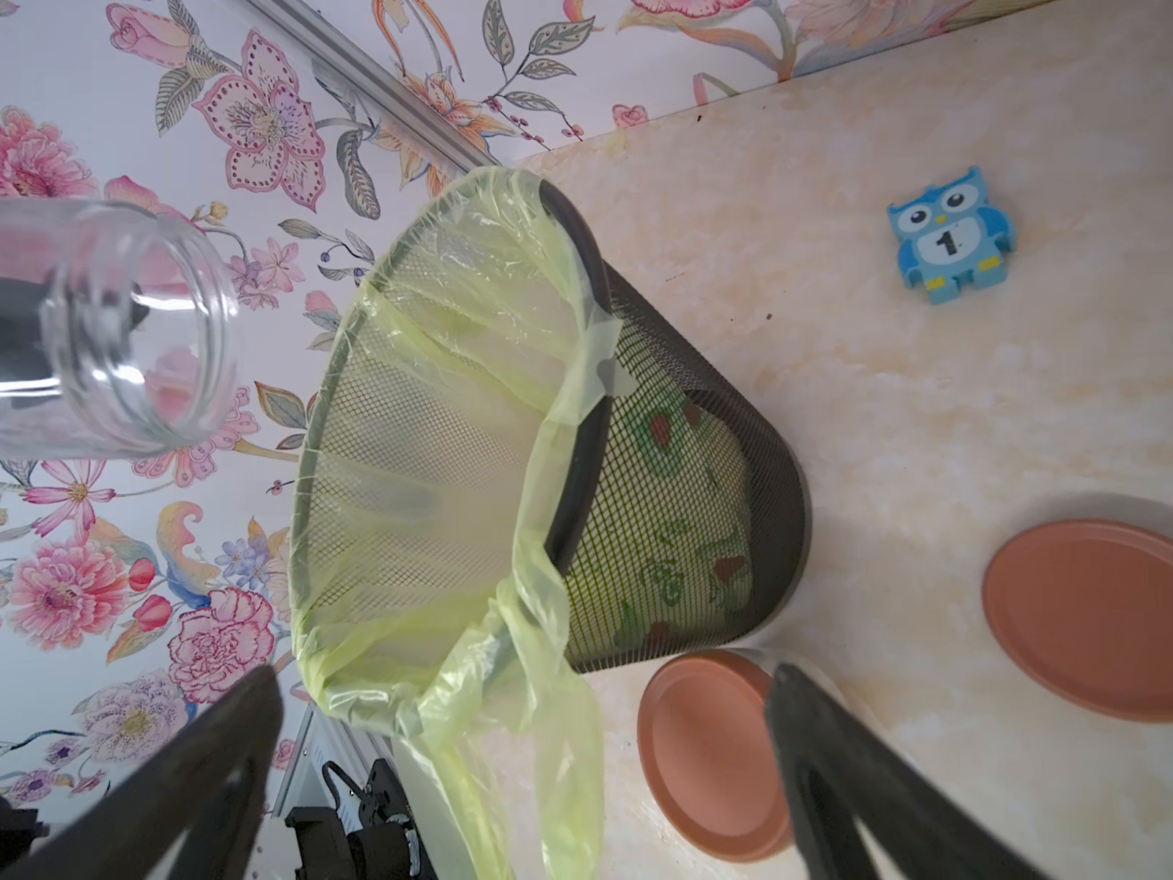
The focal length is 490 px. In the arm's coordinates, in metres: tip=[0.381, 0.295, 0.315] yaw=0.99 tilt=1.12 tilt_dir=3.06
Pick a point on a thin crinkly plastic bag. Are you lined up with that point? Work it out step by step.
Thin crinkly plastic bag: at (543, 710)
Where the gripper would land if lowered straight down: (886, 686)
Gap right in the image ≈ -0.027 m
Gap up in the image ≈ -0.003 m
Image right, in the arm's axes = (cos(yaw), sin(yaw)) = (cos(0.99), sin(0.99)) = (0.549, 0.836)
Image up, in the arm's axes = (-sin(yaw), cos(yaw)) = (-0.836, 0.549)
Move = gap right * image right + gap up * image up = -0.027 * (0.549, 0.836) + (-0.003) * (-0.836, 0.549) = (-0.012, -0.024) m
Goal = tip + move = (0.381, 0.295) + (-0.012, -0.024) = (0.369, 0.271) m
Length of the move = sqrt((-0.012)^2 + (-0.024)^2) = 0.027 m
Lined up (within 0.02 m)? 0.027 >= 0.02, so no
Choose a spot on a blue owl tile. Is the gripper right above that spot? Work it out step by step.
Blue owl tile: at (951, 235)
Where the gripper would land if lowered straight down: (886, 686)
Gap right in the image ≈ 0.101 m
Gap up in the image ≈ 0.233 m
Image right, in the arm's axes = (cos(yaw), sin(yaw)) = (cos(0.99), sin(0.99)) = (0.549, 0.836)
Image up, in the arm's axes = (-sin(yaw), cos(yaw)) = (-0.836, 0.549)
Move = gap right * image right + gap up * image up = 0.101 * (0.549, 0.836) + 0.233 * (-0.836, 0.549) = (-0.139, 0.212) m
Goal = tip + move = (0.381, 0.295) + (-0.139, 0.212) = (0.242, 0.507) m
Length of the move = sqrt((-0.139)^2 + 0.212^2) = 0.254 m
Lined up (within 0.02 m)? 0.254 >= 0.02, so no
